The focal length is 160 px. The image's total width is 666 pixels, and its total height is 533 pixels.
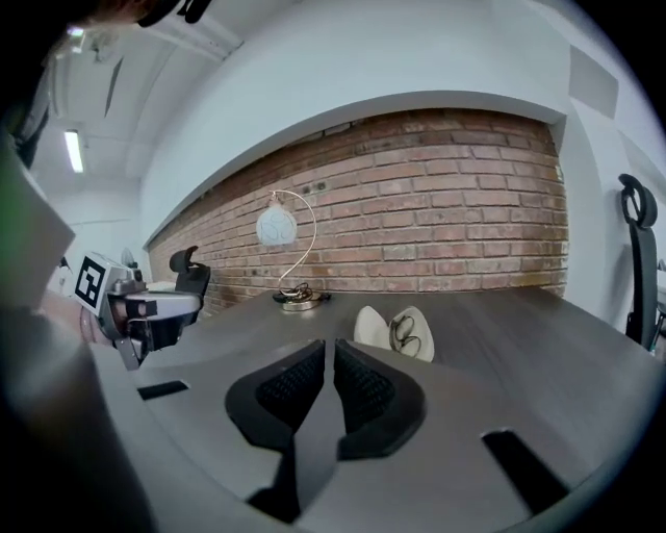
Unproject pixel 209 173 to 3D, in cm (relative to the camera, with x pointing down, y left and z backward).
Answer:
(-52.4, 72.0, -70.1)

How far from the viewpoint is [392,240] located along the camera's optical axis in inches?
21.39

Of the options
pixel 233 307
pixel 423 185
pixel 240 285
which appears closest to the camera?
pixel 423 185

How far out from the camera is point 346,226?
600 mm

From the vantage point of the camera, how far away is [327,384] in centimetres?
20.8

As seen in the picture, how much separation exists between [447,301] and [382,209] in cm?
38.1

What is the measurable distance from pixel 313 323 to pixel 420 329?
0.277 meters

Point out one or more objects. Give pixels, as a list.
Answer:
- glasses case (374, 328)

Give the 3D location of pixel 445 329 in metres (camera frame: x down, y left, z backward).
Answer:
(0.150, -0.254, -0.295)

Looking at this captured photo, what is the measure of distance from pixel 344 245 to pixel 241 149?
0.667m

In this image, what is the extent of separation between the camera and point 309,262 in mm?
684

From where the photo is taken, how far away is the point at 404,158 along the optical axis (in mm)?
479

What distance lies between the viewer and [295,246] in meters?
0.702

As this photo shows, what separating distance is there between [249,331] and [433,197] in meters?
0.717

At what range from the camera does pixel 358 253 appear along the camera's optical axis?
597mm

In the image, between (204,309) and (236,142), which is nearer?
(236,142)

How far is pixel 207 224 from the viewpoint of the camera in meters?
0.973

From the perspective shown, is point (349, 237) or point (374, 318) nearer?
point (374, 318)
